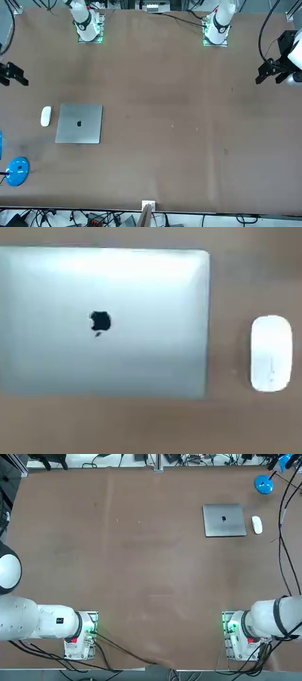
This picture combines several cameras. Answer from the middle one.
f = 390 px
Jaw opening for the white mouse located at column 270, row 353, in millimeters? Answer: roughly 61 mm
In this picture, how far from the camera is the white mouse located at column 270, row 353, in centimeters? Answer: 55.8 cm from the camera.
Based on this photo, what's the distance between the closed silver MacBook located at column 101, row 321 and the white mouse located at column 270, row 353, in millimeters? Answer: That's roughly 246 mm.
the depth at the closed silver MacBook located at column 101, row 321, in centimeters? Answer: The camera is 55.8 cm from the closed silver MacBook located at column 101, row 321.
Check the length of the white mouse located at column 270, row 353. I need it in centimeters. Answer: 11.3 cm or so.
